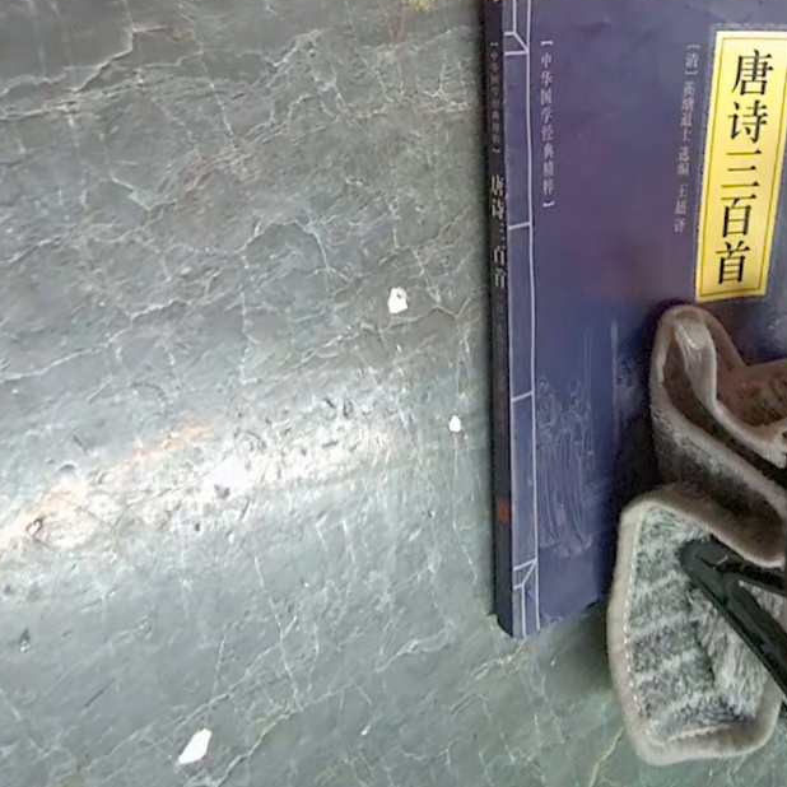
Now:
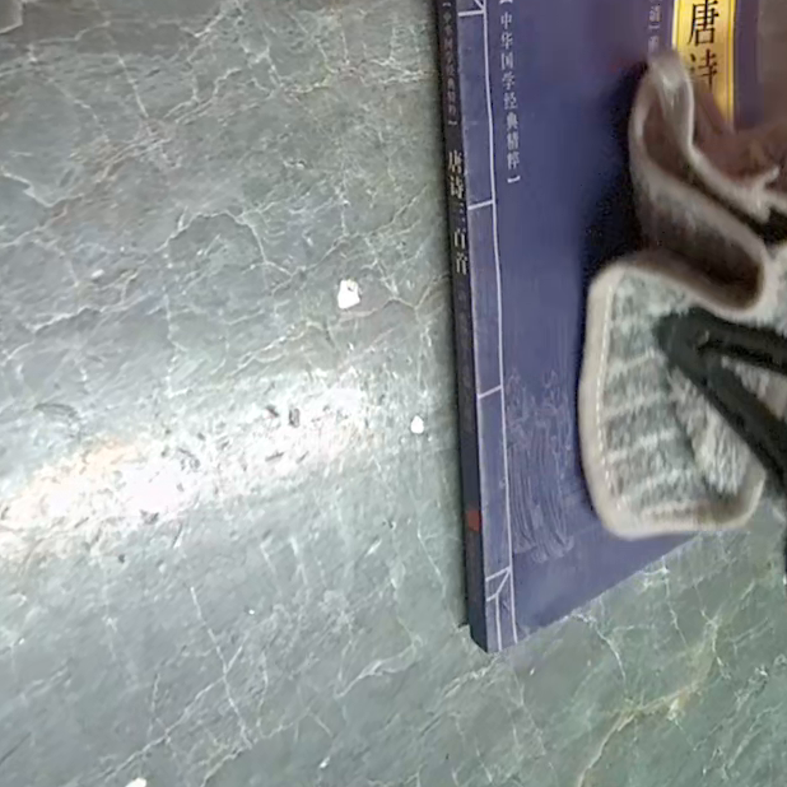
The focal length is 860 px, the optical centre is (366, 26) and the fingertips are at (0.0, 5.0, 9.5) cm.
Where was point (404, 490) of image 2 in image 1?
[442, 484]
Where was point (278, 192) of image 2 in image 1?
[340, 206]
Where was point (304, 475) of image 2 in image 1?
[356, 463]
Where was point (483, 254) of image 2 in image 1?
[520, 269]
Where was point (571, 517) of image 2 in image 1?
[590, 518]
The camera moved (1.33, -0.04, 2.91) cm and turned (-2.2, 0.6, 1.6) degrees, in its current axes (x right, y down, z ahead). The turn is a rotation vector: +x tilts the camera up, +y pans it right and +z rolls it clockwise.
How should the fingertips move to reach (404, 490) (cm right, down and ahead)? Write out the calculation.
In image 1: (442, 484)
Lens distortion: small
Without the rotation = (442, 484) rotated by (2.2, -0.6, -1.6) degrees = (444, 440)
Parallax in y = 440 - 490 = -50 px
Pixels from centre = 440 - 26 = 414 px
Depth = (focal length * move down - pixels from centre * move ahead) / parallax = (860 * (-0.04) - 414 * 2.91) / (-50) = (-34.4 - 1204.74) / (-50) = -1239.14 / (-50) = 24.8 cm
Right of the camera: about 1.1 cm
Down from the camera: about 12.5 cm
From the fingertips = (right, down, depth) - fingertips = (1.1, 12.5, 24.8) - (0.0, 5.0, 9.5) = (1.1, 7.5, 15.3) cm
If I closed now, would that point be between the fingertips? no
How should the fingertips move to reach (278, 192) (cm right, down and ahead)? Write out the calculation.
In image 1: (340, 206)
Lens distortion: small
Without the rotation = (340, 206) rotated by (2.2, -0.6, -1.6) degrees = (336, 173)
Parallax in x = 336 - 278 = 58 px
Pixels from centre = 336 - 366 = -30 px
Depth = (focal length * move right - pixels from centre * move ahead) / parallax = (860 * 1.33 - (-30) * 2.91) / 58 = (1143.8 - (-87.3)) / 58 = 1231.1 / 58 = 21.2 cm
Right of the camera: about -2.2 cm
Down from the camera: about 3.8 cm
From the fingertips = (right, down, depth) - fingertips = (-2.2, 3.8, 21.2) - (0.0, 5.0, 9.5) = (-2.2, -1.2, 11.7) cm
If I closed now, would that point be between the fingertips? no
